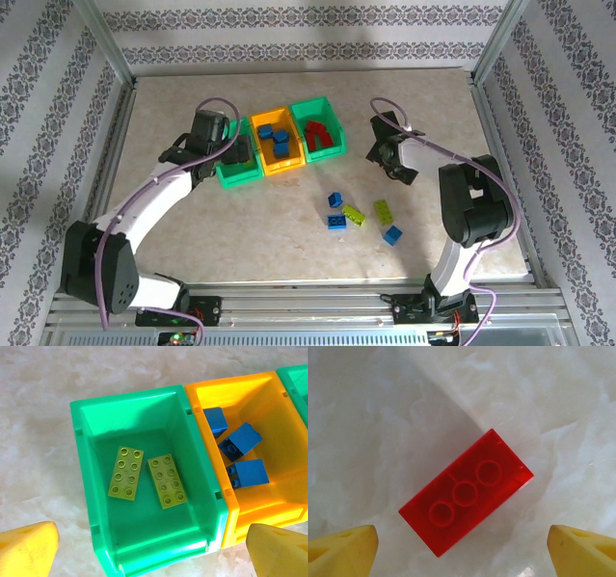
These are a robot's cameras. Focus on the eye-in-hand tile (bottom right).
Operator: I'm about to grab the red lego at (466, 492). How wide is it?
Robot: 0.031 m
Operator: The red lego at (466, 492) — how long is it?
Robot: Probably 0.063 m.
